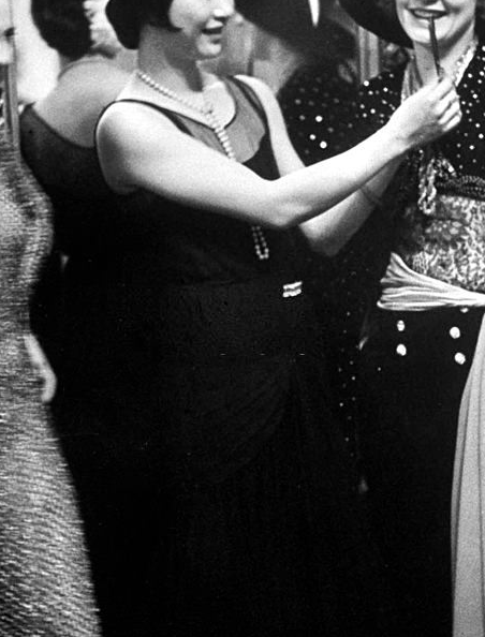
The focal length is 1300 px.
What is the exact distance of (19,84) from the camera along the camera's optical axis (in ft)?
7.28

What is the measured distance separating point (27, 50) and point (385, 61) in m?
0.66

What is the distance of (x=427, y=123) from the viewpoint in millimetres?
2373

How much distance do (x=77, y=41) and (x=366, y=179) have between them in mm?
568

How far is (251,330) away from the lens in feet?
7.64

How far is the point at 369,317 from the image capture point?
2.45 meters

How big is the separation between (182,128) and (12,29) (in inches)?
13.2

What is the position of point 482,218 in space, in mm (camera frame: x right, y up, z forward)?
(446, 187, 2438)

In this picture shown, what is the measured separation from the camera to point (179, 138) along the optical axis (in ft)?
7.46

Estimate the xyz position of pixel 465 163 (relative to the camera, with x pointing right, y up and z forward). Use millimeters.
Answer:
(412, 287, 2426)

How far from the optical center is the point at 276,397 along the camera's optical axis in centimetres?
235

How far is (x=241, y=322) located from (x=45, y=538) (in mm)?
510

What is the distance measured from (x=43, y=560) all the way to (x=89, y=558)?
0.09 m

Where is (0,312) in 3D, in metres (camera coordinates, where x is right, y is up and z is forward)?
(-0.41, 0.01, 2.18)

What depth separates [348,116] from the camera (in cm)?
240

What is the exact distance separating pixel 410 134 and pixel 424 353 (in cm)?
41

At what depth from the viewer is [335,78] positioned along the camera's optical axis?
7.82 ft

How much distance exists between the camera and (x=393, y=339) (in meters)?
2.46
